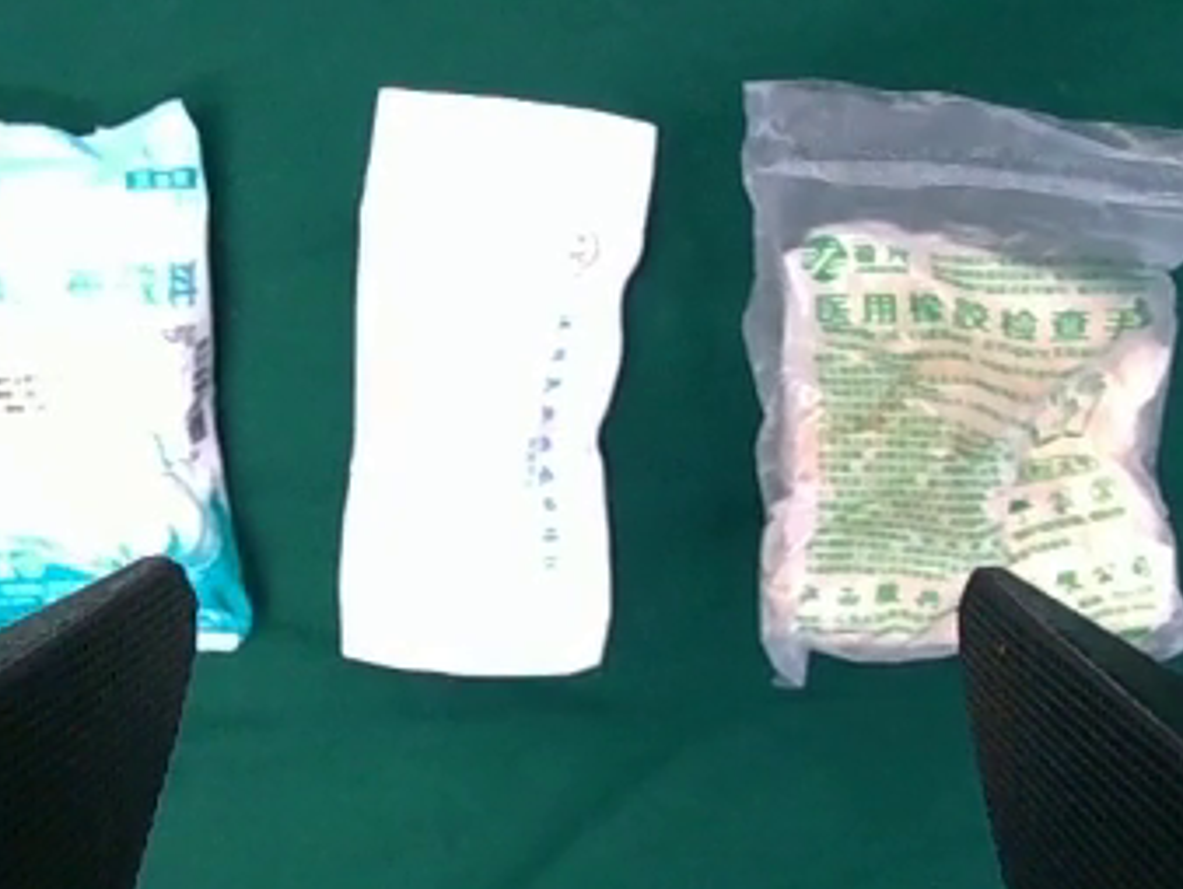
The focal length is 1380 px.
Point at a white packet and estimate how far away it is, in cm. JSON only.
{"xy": [502, 222], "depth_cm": 26.1}
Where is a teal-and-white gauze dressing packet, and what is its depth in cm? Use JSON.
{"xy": [50, 250], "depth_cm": 24.5}
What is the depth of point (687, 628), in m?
0.29
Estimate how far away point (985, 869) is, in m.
0.30
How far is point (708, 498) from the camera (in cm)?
28.1
